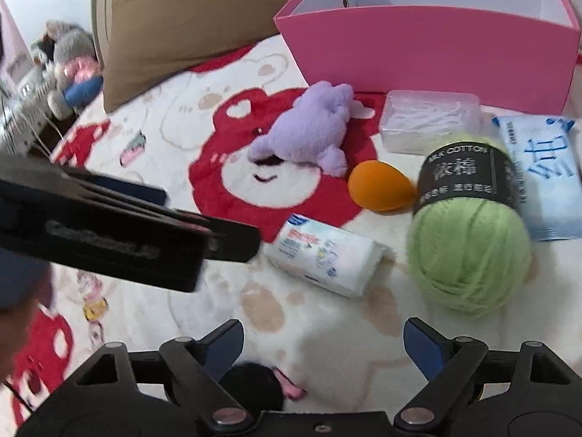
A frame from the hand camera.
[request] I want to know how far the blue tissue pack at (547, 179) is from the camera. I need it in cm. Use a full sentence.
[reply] From the lens, the blue tissue pack at (547, 179) is about 20.4 cm away.
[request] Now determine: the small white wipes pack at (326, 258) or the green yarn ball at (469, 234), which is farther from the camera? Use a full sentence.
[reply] Of the two, the small white wipes pack at (326, 258) and the green yarn ball at (469, 234), the farther is the small white wipes pack.
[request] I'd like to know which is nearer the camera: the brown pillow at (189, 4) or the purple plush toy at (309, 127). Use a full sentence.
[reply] Of the brown pillow at (189, 4) and the purple plush toy at (309, 127), the camera is closer to the purple plush toy.
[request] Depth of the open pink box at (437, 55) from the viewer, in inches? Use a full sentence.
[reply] The open pink box at (437, 55) appears at a camera distance of 9.5 in.
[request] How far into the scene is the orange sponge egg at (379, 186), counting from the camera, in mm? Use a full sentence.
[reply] Along the camera's viewing axis, the orange sponge egg at (379, 186) is 249 mm out.
